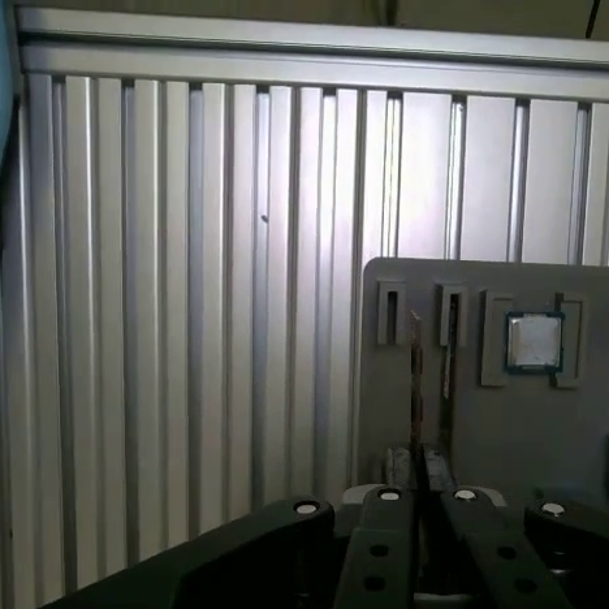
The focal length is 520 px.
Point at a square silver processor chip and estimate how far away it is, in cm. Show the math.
Position in the image: (535, 335)
Edge pixels: (533, 370), (534, 314)
Size in the image = √((534 − 533)² + (370 − 314)²) = 56 px
Physical size ≈ 3.4 cm
Depth = focal length × physical size / size in the image = 520 × 3.4 / 56 = 31.6 cm
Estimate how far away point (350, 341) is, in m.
0.32
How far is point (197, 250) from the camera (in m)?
0.31
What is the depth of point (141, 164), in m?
0.31
